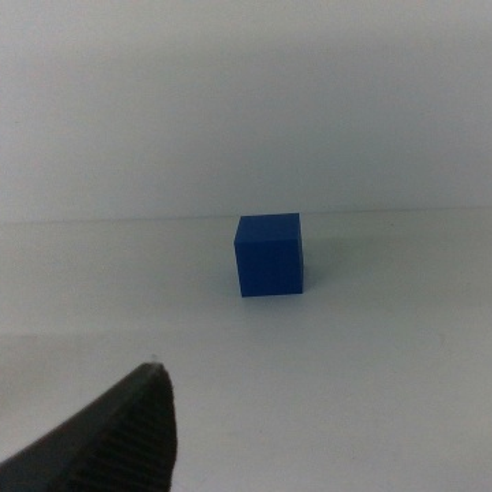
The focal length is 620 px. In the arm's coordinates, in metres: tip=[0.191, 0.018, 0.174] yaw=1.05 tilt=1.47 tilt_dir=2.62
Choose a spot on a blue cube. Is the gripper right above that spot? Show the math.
Blue cube: at (269, 233)
Spot straight below the gripper: below the image
Error right in the image ≈ -0.059 m
Error up in the image ≈ 0.357 m
Image right, in the arm's axes = (cos(yaw), sin(yaw)) = (cos(1.05), sin(1.05)) = (0.498, 0.867)
Image up, in the arm's axes = (-sin(yaw), cos(yaw)) = (-0.867, 0.498)
Move = error right · image right + error up · image up = -0.059 · (0.498, 0.867) + 0.357 · (-0.867, 0.498) = (-0.339, 0.127) m
Goal = tip + move = (0.191, 0.018) + (-0.339, 0.127) = (-0.148, 0.145) m
Length of the move = √((-0.339)² + 0.127²) = 0.362 m
Lined up (within 0.02 m)? 0.362 ≥ 0.02, so no
